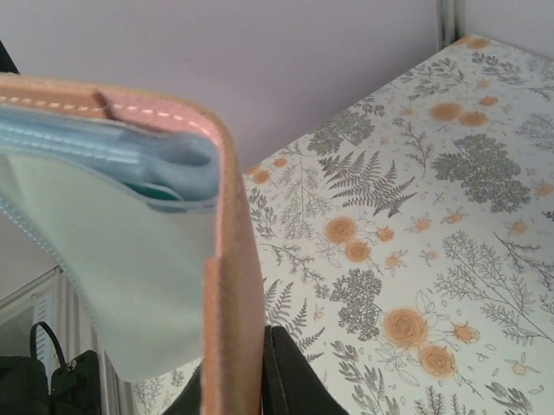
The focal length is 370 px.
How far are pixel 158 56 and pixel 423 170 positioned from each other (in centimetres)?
38.6

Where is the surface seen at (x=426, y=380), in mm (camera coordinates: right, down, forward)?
(138, 161, 351)

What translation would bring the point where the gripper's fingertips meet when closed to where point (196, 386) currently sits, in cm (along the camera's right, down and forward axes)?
(-0.9, -0.5, -3.4)

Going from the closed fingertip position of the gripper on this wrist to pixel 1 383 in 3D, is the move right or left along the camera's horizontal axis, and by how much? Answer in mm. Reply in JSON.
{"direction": "left", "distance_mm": 262}

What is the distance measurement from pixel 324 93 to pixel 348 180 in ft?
0.625

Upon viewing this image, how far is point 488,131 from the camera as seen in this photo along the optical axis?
0.500 meters

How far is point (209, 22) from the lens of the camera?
497 mm

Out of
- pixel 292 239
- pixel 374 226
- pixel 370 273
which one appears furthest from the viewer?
pixel 292 239

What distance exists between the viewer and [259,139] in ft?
2.109

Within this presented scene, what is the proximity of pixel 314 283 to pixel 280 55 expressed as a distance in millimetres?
345

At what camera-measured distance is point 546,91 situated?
0.507 metres

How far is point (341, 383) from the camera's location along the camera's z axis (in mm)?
374

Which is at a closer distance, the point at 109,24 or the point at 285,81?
the point at 109,24

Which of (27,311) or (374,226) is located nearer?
(374,226)

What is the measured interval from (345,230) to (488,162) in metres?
0.193

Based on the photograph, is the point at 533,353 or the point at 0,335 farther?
the point at 0,335

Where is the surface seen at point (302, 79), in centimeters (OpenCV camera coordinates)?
(4.0, -20.8, 60.9)

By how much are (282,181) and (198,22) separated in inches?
9.93

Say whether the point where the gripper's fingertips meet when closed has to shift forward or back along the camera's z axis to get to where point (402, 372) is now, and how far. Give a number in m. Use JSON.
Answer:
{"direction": "forward", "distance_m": 0.267}

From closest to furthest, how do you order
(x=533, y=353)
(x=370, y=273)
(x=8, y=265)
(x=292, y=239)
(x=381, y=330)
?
(x=533, y=353)
(x=381, y=330)
(x=370, y=273)
(x=292, y=239)
(x=8, y=265)

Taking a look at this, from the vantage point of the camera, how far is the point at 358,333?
1.308ft

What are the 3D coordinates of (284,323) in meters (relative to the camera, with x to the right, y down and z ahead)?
(0.008, 0.136, 0.433)

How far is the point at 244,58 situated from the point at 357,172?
0.235 m

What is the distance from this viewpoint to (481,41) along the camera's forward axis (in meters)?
0.611

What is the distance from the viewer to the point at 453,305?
1.259ft

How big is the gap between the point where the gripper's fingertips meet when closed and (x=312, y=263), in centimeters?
38.1

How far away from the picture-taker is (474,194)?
0.452 meters
